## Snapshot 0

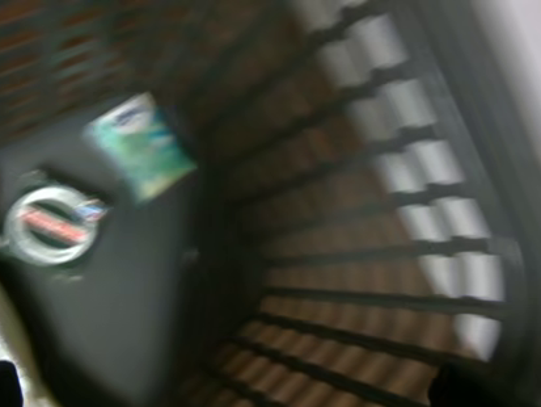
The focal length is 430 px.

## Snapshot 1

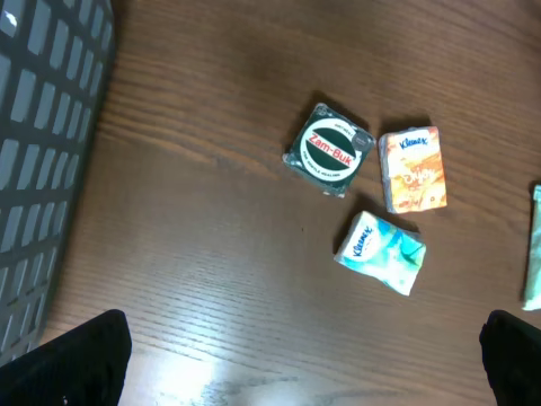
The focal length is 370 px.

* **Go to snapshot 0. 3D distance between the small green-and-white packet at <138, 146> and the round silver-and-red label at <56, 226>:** 9.7 cm
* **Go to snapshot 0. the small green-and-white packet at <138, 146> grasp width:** 5.6 cm
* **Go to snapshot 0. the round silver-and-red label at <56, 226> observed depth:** 34.2 cm
